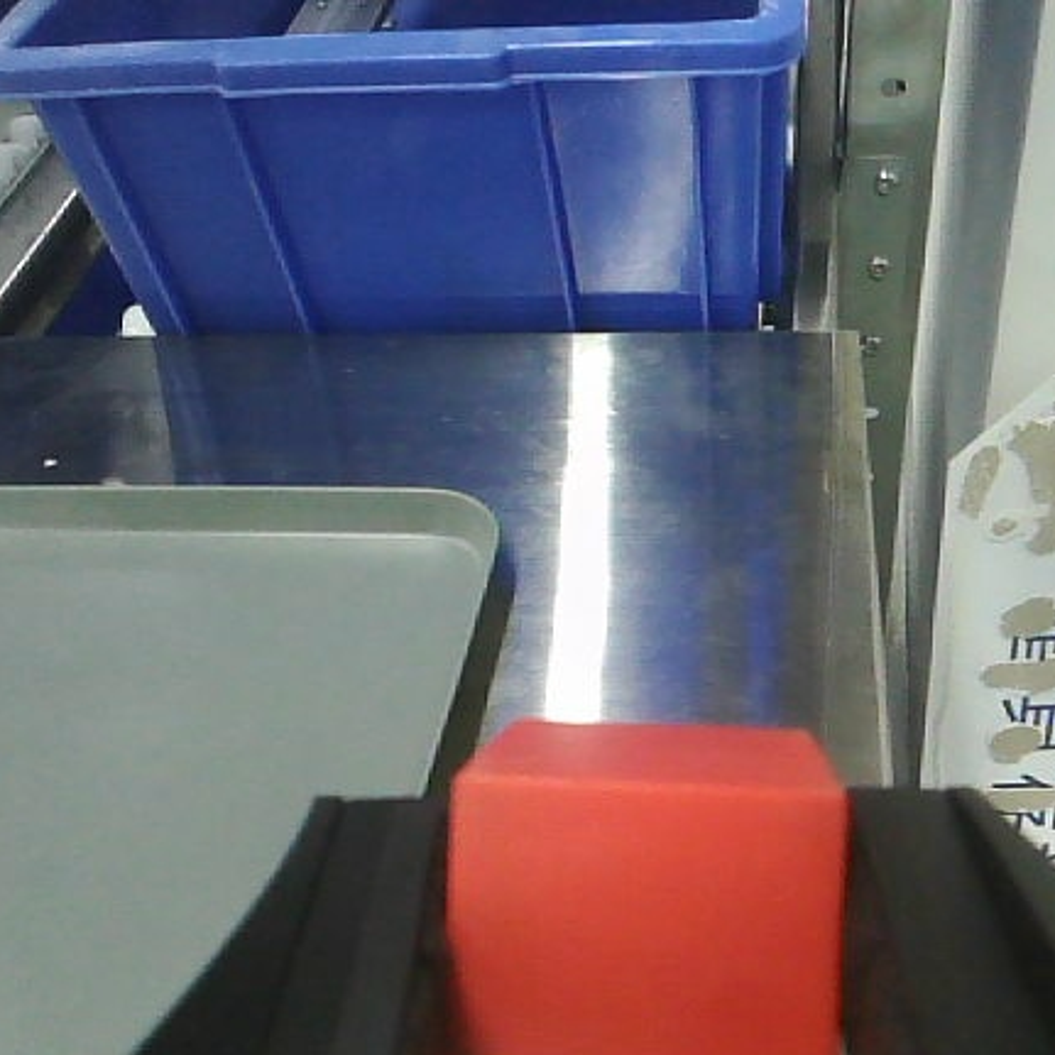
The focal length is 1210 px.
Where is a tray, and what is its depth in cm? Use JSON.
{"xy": [116, 684], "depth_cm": 40.0}
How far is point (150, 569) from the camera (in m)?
0.452
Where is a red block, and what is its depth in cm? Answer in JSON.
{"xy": [644, 894], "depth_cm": 9.7}
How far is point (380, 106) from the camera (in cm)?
50.8
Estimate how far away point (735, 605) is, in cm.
42.2
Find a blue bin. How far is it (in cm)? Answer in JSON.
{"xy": [485, 165], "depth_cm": 52.5}
